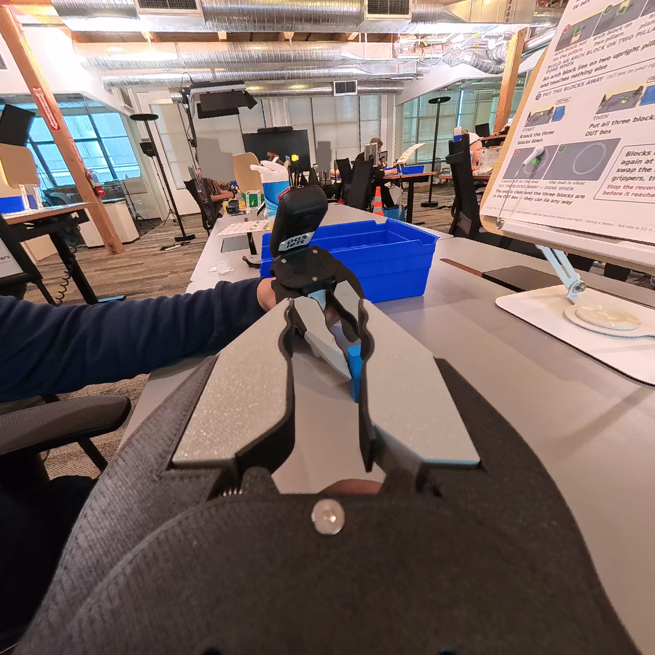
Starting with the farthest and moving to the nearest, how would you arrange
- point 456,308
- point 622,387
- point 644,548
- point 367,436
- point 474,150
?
point 474,150, point 456,308, point 622,387, point 644,548, point 367,436

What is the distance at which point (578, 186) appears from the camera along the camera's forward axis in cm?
29.5

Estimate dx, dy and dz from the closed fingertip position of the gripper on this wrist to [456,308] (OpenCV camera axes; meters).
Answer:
(0.206, -0.015, 0.285)

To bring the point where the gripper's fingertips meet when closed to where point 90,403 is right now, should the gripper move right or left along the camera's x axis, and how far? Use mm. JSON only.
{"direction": "left", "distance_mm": 359}

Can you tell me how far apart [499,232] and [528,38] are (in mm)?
7183

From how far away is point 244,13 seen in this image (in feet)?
10.800

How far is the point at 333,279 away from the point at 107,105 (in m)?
7.256

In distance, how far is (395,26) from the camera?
3.809 meters

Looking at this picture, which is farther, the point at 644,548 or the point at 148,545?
the point at 644,548

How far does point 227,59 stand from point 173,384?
21.524ft

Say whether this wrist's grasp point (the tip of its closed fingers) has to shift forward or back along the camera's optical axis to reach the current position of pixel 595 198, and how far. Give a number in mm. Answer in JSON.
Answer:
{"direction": "forward", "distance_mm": 127}

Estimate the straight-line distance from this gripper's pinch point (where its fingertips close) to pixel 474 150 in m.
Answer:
3.634

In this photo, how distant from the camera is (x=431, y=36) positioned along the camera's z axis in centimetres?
499.3

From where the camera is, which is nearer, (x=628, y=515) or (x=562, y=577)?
(x=562, y=577)

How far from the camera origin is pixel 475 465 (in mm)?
62

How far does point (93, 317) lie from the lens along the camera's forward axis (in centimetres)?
34.3

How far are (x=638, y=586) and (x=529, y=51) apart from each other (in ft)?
25.245

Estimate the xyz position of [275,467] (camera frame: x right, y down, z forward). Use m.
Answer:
(-0.014, 0.038, 0.075)

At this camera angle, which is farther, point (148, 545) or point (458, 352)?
point (458, 352)

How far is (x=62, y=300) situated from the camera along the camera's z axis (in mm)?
2786

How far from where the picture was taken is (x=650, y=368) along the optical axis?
0.287 metres

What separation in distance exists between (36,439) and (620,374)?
2.306ft

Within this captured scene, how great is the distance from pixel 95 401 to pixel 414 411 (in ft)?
1.712

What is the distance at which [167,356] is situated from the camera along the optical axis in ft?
1.192

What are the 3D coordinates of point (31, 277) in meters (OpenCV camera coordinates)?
(-0.744, -0.127, 0.692)

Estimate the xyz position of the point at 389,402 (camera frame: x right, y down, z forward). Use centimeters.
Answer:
(1.8, 2.1, 7.7)

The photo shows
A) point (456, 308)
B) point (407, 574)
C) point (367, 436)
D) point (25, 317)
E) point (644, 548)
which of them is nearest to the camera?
point (407, 574)
